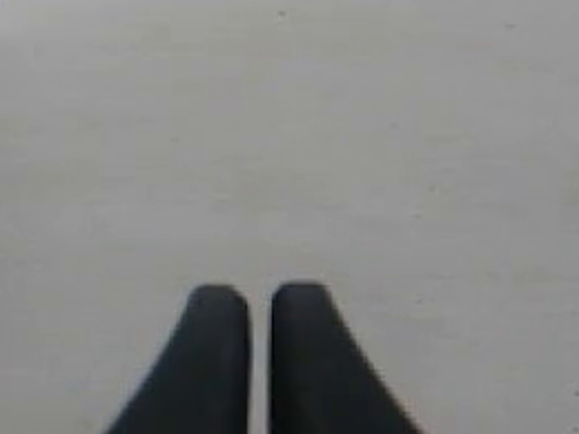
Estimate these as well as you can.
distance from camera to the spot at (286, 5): 500 millimeters
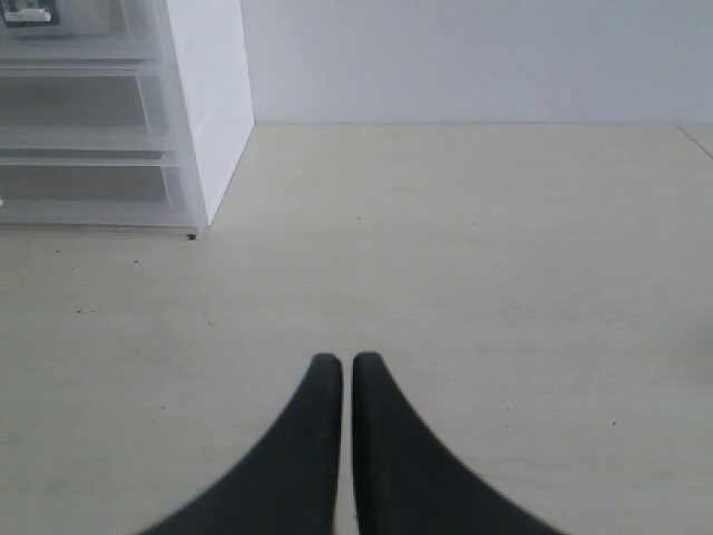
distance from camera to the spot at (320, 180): 564 millimeters
